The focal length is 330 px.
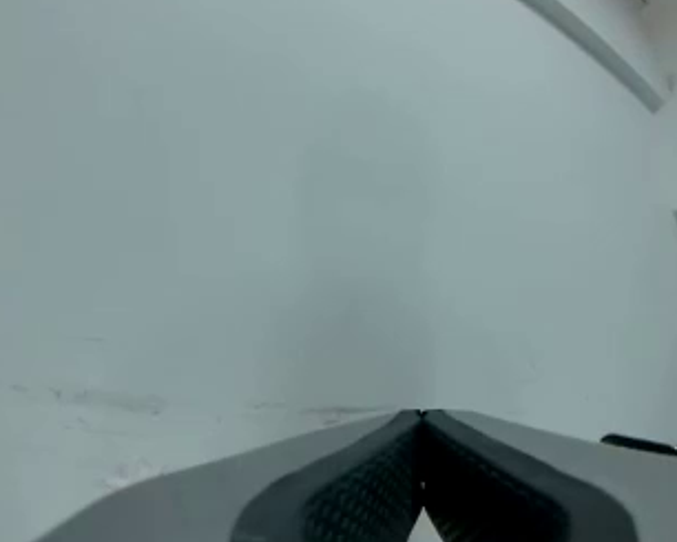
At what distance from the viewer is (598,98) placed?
0.765 meters

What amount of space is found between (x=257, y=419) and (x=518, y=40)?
994 millimetres

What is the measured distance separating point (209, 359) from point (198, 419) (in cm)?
7.5

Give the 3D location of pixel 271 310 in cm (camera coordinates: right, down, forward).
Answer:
(-8.7, 5.1, 43.6)

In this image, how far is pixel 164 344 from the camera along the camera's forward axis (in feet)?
1.297

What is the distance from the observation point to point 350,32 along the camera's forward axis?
1.695ft

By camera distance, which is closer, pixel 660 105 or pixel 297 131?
pixel 297 131

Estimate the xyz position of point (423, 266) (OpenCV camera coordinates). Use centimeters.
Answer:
(13.1, -0.6, 50.7)

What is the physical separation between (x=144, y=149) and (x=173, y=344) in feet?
0.815

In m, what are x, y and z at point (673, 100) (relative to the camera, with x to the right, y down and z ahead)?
(1.418, -0.747, 0.883)

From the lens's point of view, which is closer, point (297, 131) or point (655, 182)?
point (297, 131)

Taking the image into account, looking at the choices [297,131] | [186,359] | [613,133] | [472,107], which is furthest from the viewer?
[613,133]

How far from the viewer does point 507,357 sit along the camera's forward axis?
1.753ft

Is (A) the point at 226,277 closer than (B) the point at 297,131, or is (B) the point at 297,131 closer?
(A) the point at 226,277

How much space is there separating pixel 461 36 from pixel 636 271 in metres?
0.797

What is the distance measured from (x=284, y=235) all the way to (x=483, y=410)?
424 mm

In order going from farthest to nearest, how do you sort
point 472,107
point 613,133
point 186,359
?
point 613,133
point 472,107
point 186,359

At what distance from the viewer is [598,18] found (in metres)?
0.767

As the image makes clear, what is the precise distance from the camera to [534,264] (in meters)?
0.581

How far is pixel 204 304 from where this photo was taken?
0.414 metres

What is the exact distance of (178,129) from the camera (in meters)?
0.423

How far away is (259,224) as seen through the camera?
1.457 feet

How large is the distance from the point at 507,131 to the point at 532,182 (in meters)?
0.122
